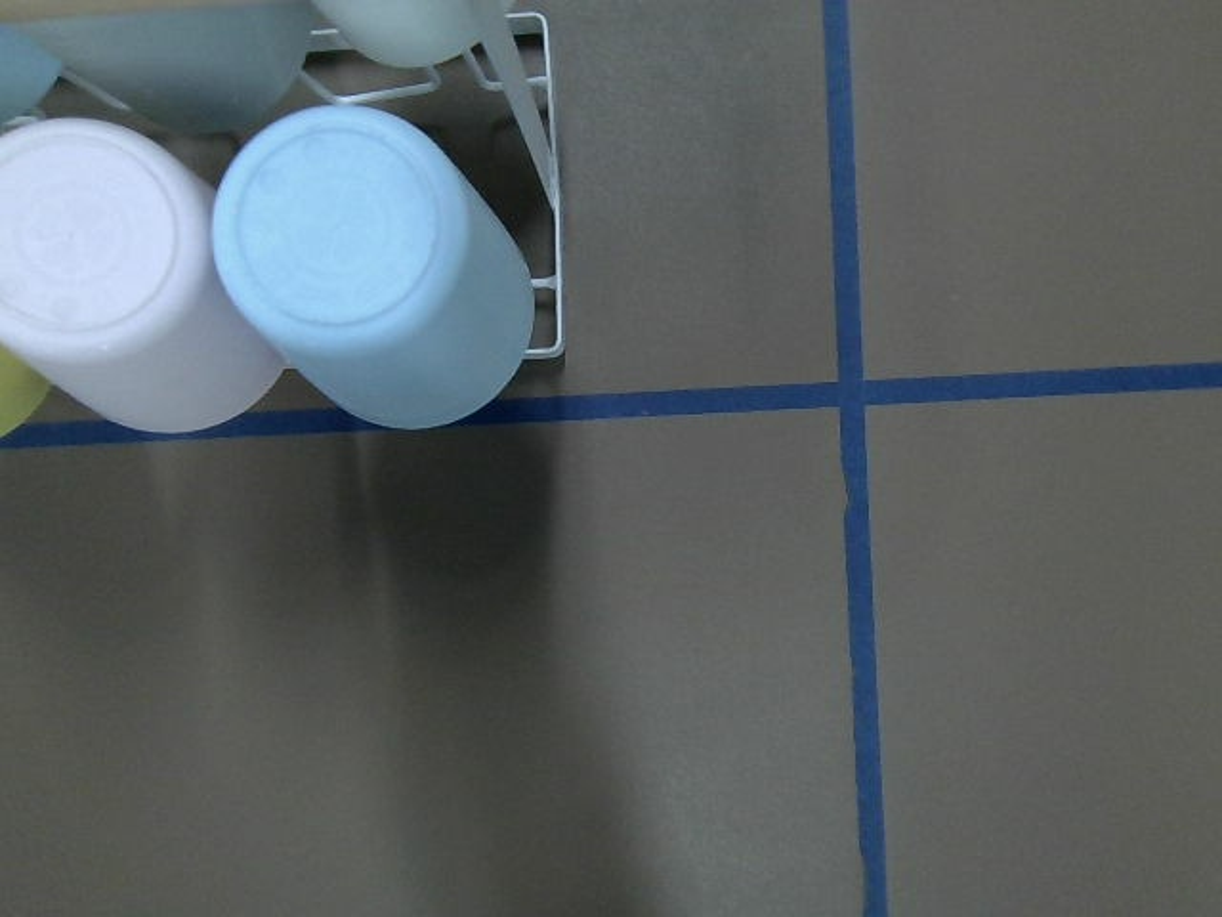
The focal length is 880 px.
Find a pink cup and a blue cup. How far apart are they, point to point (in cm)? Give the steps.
Pink cup: pixel (117, 266), depth ≈ 19.8 cm
Blue cup: pixel (373, 266), depth ≈ 19.2 cm
Difference in the image plane ≈ 5.9 cm
Depth difference = 19.8 - 19.2 = 0.6 cm
Distance = √(difference in the image plane² + depth difference²) = √(5.9² + 0.6²) = 5.9 cm
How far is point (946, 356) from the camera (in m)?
0.346
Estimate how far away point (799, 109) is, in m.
0.349
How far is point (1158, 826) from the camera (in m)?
0.342
